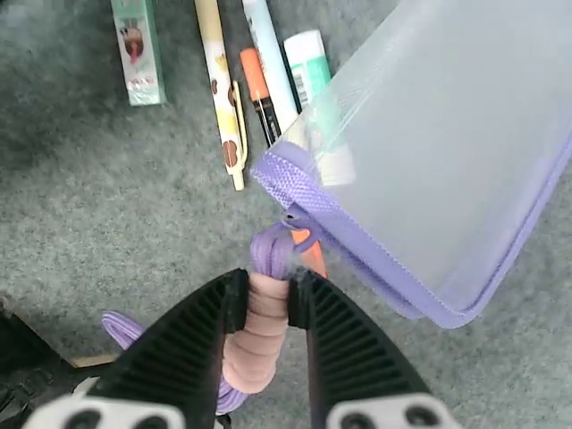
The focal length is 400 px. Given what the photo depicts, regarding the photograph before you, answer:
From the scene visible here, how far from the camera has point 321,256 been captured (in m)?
0.256

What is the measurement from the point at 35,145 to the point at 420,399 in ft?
0.783

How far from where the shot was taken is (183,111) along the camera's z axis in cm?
23.0

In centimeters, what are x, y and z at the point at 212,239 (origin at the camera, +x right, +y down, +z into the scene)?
(-5.1, 1.5, 24.9)

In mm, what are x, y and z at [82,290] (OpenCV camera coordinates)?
(-131, 46, 249)

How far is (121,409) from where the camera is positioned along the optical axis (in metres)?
0.072

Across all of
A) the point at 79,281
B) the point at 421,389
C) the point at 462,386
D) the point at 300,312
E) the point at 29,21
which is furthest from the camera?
the point at 462,386

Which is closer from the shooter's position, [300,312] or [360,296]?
[300,312]

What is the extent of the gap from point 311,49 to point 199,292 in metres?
0.155

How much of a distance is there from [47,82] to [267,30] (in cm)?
12.3

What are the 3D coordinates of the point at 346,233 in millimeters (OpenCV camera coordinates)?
(20, 7, 156)

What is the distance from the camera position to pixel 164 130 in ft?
0.761

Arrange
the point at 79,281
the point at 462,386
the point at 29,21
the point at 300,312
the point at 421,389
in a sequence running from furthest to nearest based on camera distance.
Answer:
the point at 462,386 → the point at 79,281 → the point at 29,21 → the point at 300,312 → the point at 421,389

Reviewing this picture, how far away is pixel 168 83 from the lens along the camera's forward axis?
0.226 metres

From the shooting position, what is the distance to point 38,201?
0.234 meters

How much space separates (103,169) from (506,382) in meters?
0.308

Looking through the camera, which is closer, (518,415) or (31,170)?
(31,170)

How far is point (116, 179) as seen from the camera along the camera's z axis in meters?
0.235

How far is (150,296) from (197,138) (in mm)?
103

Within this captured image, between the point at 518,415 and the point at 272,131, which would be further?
the point at 518,415

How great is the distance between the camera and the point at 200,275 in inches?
9.97

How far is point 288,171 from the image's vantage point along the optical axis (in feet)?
0.483
